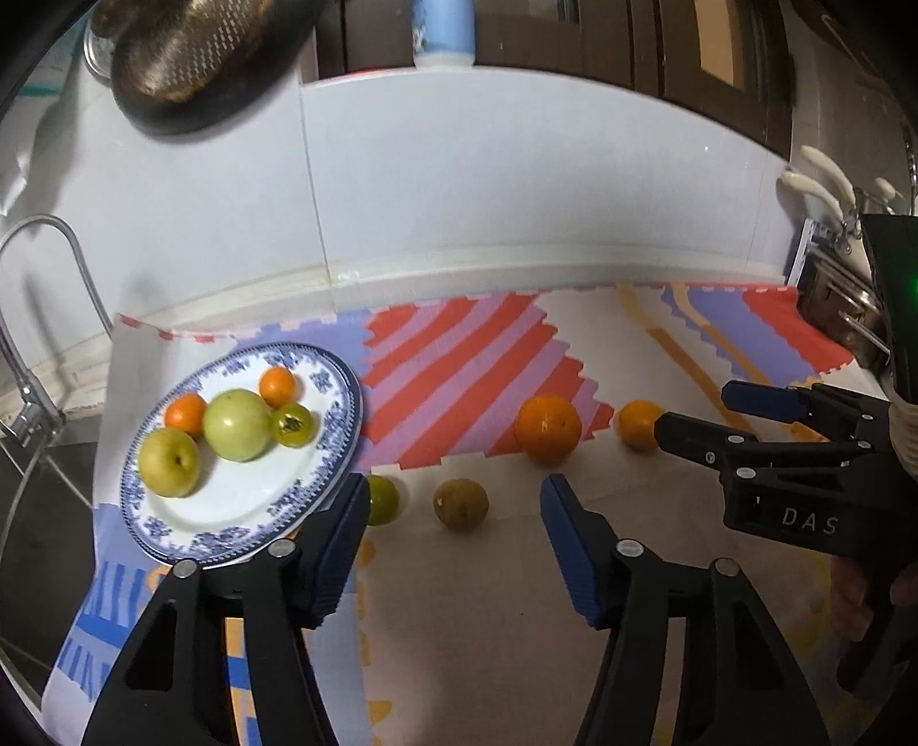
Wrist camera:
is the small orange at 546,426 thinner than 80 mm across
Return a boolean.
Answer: True
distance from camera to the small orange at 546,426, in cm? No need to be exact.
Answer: 19 cm.
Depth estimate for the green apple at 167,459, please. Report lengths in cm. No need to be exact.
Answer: 17 cm.
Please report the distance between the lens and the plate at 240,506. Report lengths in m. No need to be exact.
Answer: 0.19 m.
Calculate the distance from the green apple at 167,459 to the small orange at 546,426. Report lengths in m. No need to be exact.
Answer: 0.24 m.
